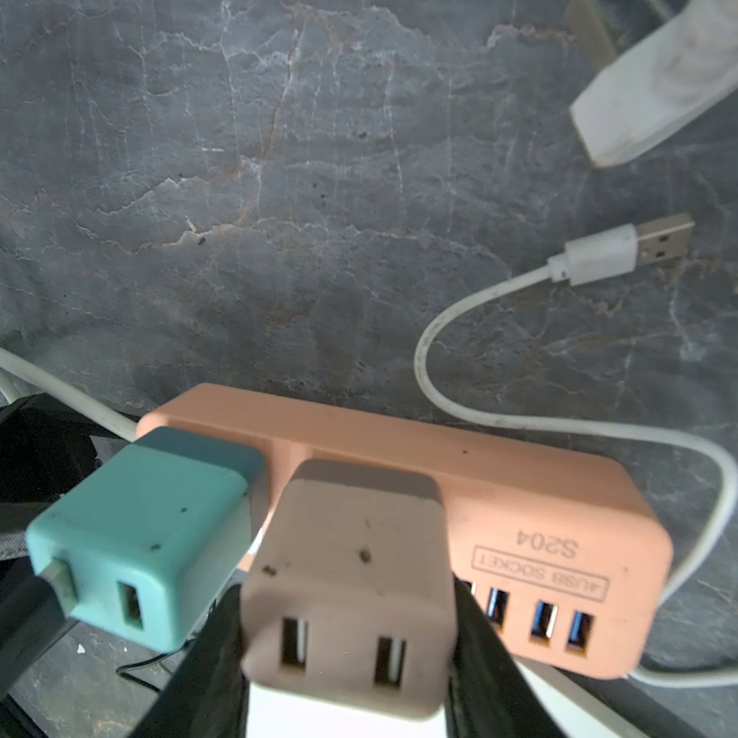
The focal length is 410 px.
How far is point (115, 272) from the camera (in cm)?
20.5
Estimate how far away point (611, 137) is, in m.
0.089
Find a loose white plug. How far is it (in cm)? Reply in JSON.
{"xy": [660, 102], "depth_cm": 7.9}
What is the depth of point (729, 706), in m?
0.130
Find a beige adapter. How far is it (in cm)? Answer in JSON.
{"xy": [347, 563], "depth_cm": 8.0}
